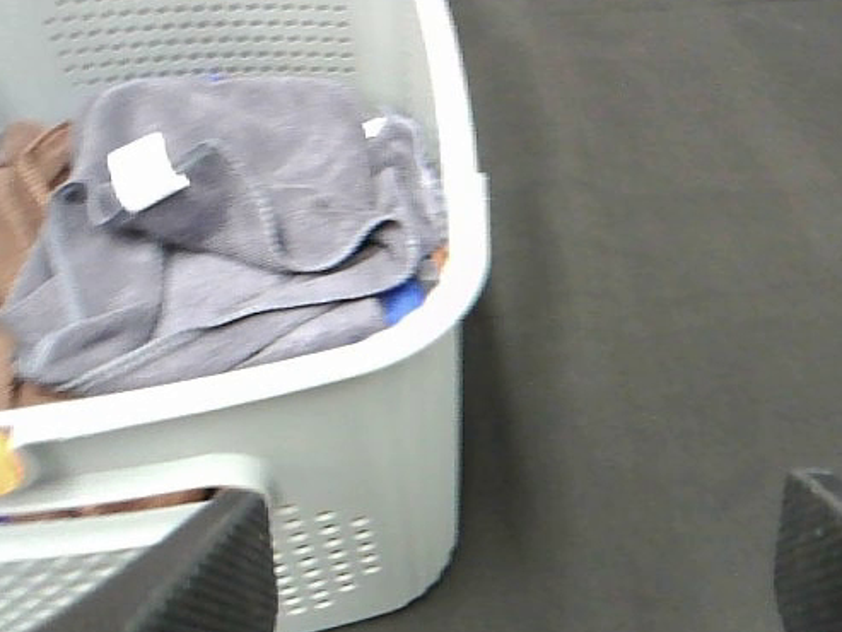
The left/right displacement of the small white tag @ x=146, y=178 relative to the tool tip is sixteen centimetres to the left.
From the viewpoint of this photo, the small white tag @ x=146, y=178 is thirty-seven centimetres away.
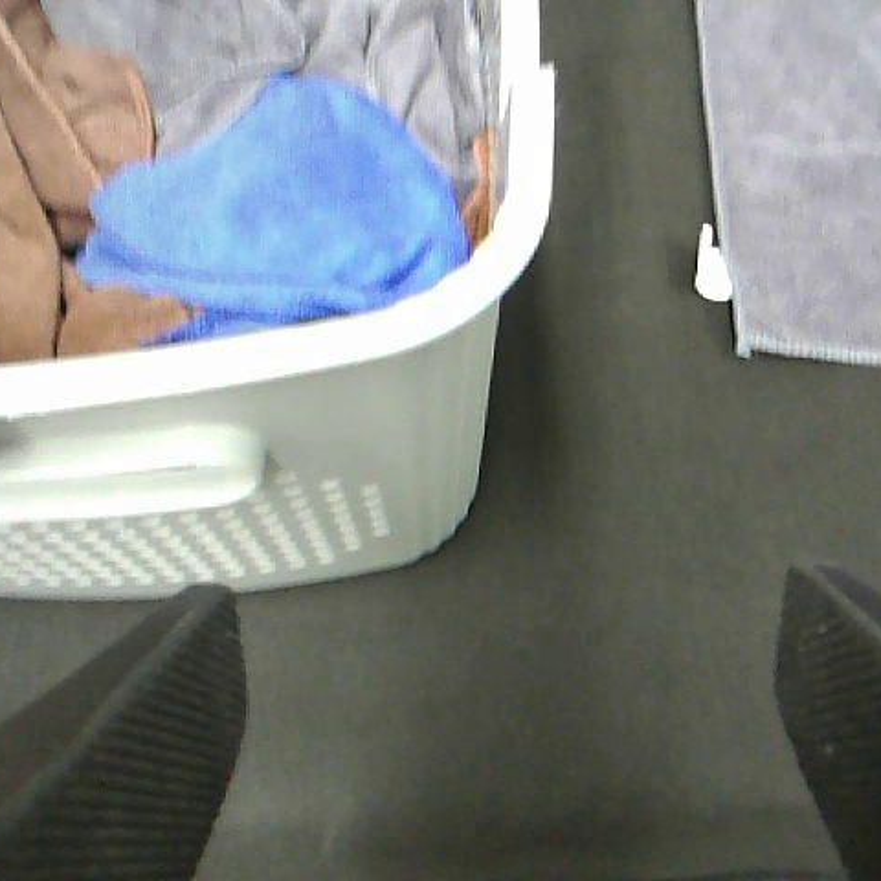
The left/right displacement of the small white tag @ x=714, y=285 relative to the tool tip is ten centimetres to the right.
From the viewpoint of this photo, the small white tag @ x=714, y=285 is forty-one centimetres away.
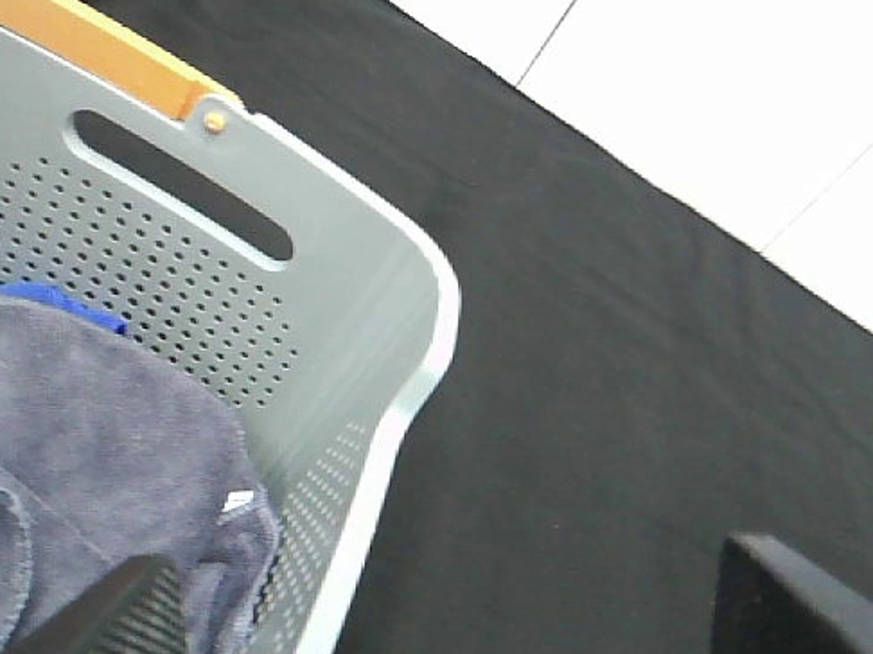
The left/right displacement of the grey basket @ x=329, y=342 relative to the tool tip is five centimetres to the left.
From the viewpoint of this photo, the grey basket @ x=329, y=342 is forty-four centimetres away.
